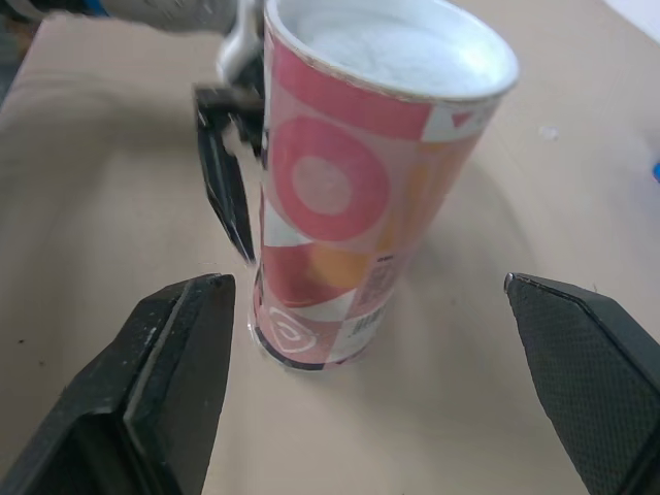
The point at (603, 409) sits 6.7 centimeters from the camera.
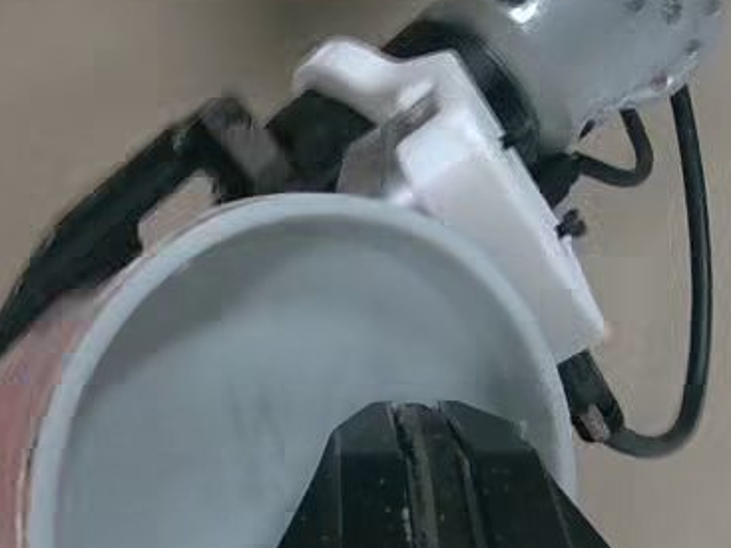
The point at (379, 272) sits 10.2 centimeters from the camera.
